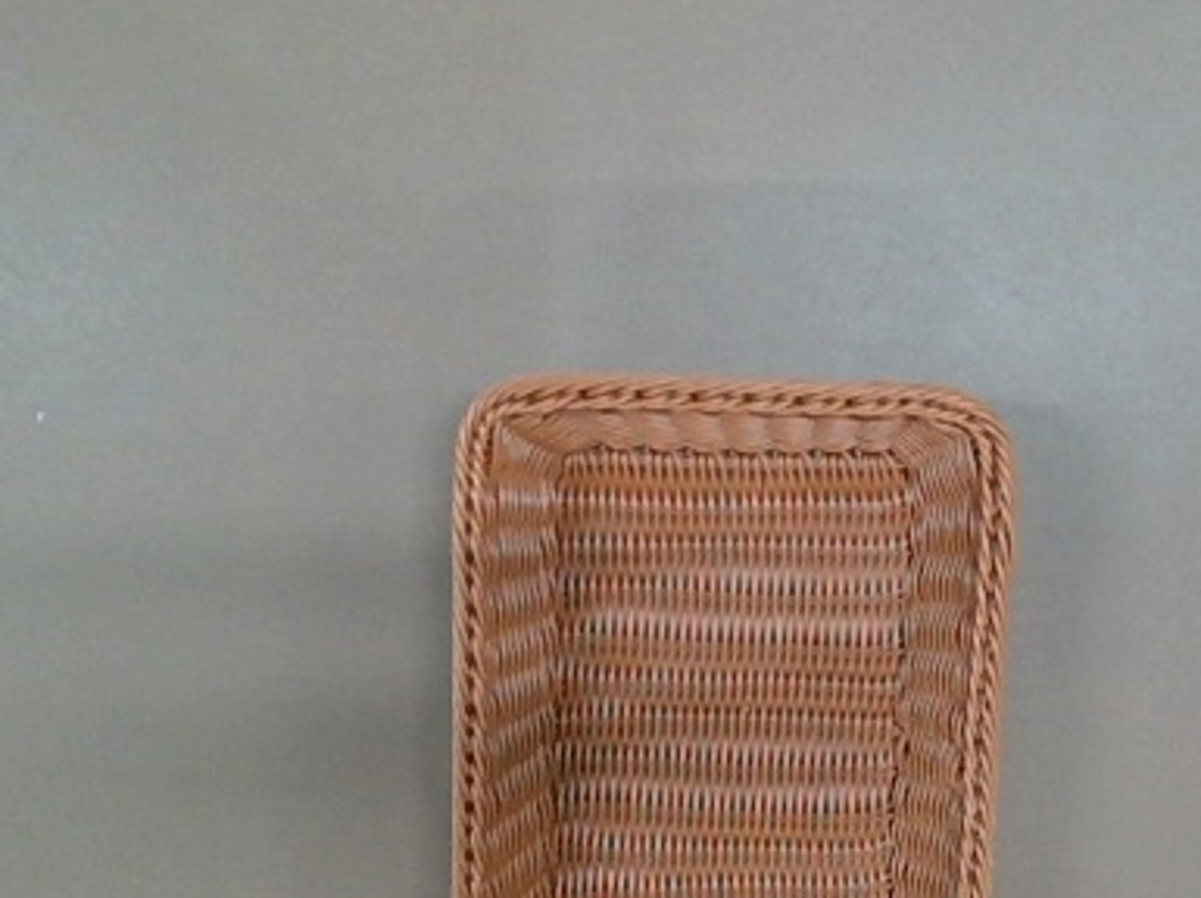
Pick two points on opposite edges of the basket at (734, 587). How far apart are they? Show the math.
Physical size ≈ 23.9 cm
Edge pixels: (457, 740), (996, 752)
Apparent size = √((996 − 457)² + (752 − 740)²) = 539 px
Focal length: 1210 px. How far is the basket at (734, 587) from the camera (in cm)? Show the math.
Depth = focal length × physical size ÷ apparent size = 1210 × 23.9 ÷ 539 = 53.7 cm
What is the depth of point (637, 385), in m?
0.536
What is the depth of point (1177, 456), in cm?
57.9
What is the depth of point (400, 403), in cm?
57.7
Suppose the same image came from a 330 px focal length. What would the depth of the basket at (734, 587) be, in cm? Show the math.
Depth = focal length × physical size ÷ apparent size = 330 × 23.9 ÷ 539 = 14.6 cm
